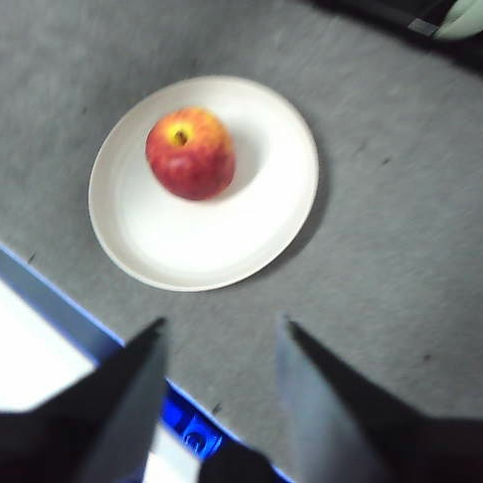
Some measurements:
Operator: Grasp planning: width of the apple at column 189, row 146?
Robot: 2.7 inches
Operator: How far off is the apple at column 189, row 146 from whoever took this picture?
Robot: 14.0 inches
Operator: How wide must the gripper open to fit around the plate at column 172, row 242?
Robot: 8.1 inches
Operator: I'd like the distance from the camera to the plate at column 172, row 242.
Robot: 15.8 inches
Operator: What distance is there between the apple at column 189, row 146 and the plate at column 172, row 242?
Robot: 3.5 inches
